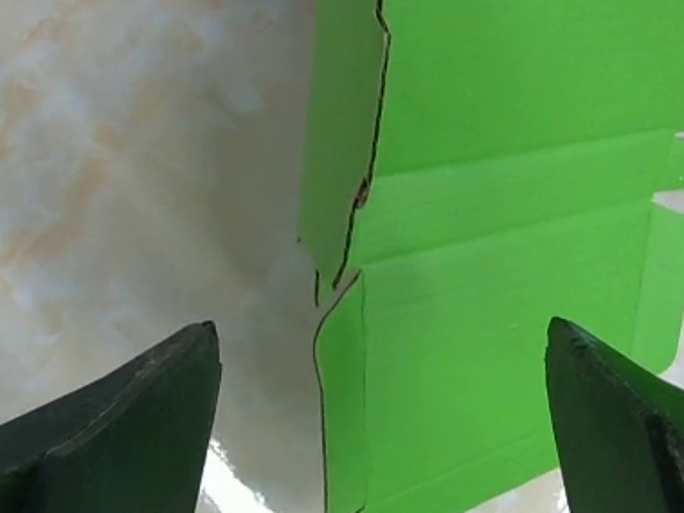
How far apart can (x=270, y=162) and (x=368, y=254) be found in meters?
0.10

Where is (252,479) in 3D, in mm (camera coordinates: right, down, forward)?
(-32, 82, 260)

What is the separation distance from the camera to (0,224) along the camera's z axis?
0.23 metres

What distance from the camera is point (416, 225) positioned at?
0.614 ft

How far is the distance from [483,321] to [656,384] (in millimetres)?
109

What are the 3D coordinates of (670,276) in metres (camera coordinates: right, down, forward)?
(0.121, 0.007, 0.253)

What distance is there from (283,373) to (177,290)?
0.05 metres

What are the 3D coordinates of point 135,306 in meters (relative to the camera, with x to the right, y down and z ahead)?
(-0.071, 0.017, 0.248)

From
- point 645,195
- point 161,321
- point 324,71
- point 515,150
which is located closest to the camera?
point 324,71

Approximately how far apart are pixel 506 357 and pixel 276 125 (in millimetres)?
121

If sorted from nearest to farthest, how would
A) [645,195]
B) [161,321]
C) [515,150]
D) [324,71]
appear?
1. [324,71]
2. [515,150]
3. [645,195]
4. [161,321]

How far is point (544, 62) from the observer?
179 mm

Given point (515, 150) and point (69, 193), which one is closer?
point (515, 150)

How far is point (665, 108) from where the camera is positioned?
213 mm

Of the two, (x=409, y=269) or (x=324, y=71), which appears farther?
(x=409, y=269)

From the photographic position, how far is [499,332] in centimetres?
21.7

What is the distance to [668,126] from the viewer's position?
0.717ft

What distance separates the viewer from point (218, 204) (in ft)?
0.85

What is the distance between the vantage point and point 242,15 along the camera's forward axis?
10.44 inches

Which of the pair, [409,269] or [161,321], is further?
[161,321]

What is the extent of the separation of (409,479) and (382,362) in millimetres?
46

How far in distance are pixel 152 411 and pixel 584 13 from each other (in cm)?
14.2

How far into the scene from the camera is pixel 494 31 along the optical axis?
0.17m
